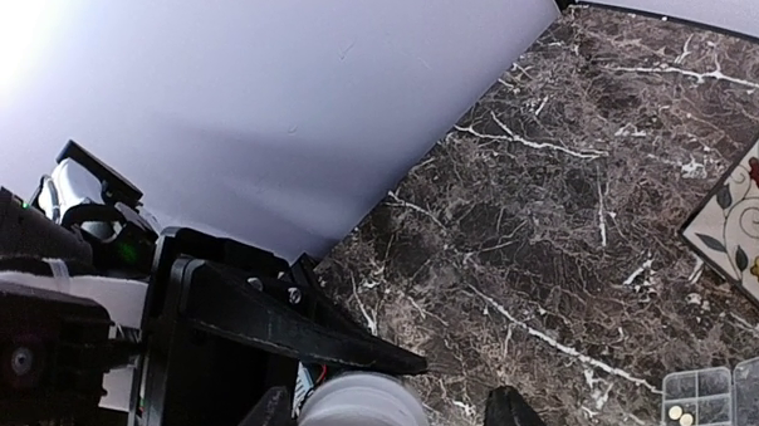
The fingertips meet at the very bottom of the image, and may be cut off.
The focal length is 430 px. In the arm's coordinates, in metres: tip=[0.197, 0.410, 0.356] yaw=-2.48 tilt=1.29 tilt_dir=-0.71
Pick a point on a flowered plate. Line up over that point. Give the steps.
Flowered plate: pixel (744, 231)
Where the gripper would land: (392, 407)
Gap right in the image ≈ 0.202 m
Gap up in the image ≈ 0.173 m
Image right, in the arm's axes = (cos(yaw), sin(yaw)) = (cos(-2.48), sin(-2.48)) = (-0.789, -0.614)
Image up, in the arm's axes = (-sin(yaw), cos(yaw)) = (0.614, -0.789)
Move = gap right × image right + gap up × image up = 0.202 × (-0.789, -0.614) + 0.173 × (0.614, -0.789) = (-0.053, -0.261) m
Target = tip + move = (0.197, 0.410) + (-0.053, -0.261) = (0.144, 0.149) m
Distance to move = √((-0.053)² + (-0.261)²) = 0.266 m
Lined up already (within 0.02 m)? 0.266 ≥ 0.02, so no
